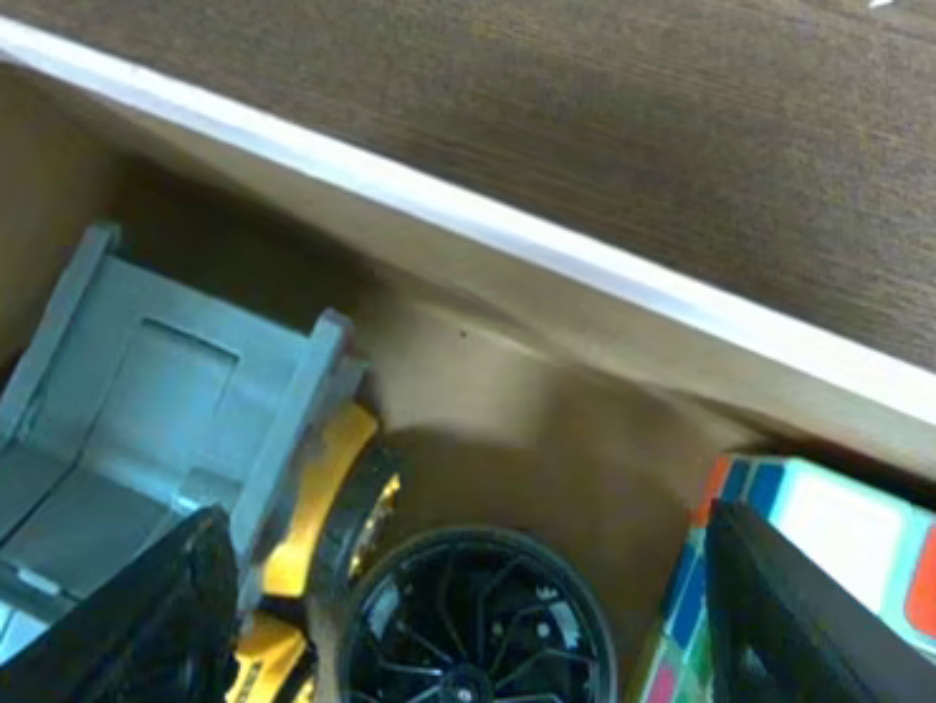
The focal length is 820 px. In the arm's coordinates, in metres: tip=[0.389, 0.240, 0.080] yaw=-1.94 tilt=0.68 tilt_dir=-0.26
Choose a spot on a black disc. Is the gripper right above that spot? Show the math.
Black disc: pixel (474, 635)
Spot straight below the gripper: (484, 508)
Gap right in the image ≈ -0.001 m
Gap up in the image ≈ -0.022 m
Image right, in the arm's axes = (cos(yaw), sin(yaw)) = (cos(-1.94), sin(-1.94)) = (-0.361, -0.933)
Image up, in the arm's axes = (-sin(yaw), cos(yaw)) = (0.933, -0.361)
Move = gap right × image right + gap up × image up = -0.001 × (-0.361, -0.933) + (-0.022) × (0.933, -0.361) = (-0.020, 0.009) m
Goal = tip + move = (0.389, 0.240) + (-0.020, 0.009) = (0.369, 0.249) m
Length of the move = √((-0.020)² + 0.009²) = 0.022 m
Lined up (within 0.02 m)? 0.022 ≥ 0.02, so no
